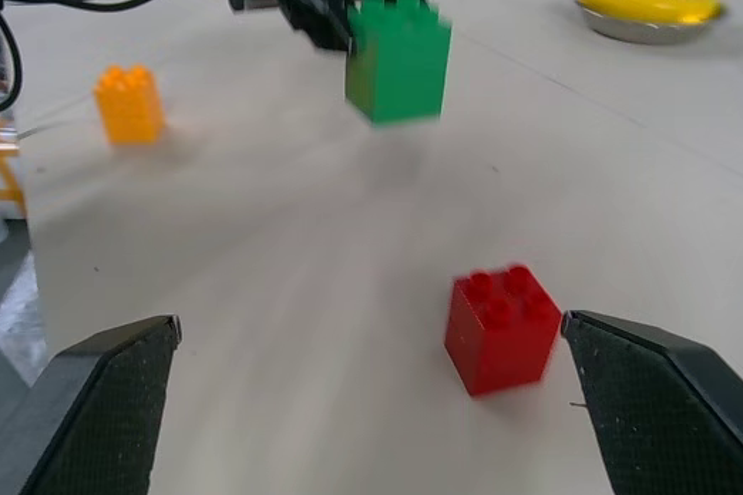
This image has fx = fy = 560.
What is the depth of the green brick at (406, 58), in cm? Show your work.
True size ~ 4.9 cm
Edge pixels: (349, 56), (446, 61)
Size in the image = sqrt((446 - 349)**2 + (61 - 56)**2) = 97 px
Depth = focal length * true size / size in the image = 560 * 4.9 / 97 = 28.3 cm
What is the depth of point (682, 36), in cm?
50.8
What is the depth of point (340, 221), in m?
0.32
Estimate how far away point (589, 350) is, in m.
0.10
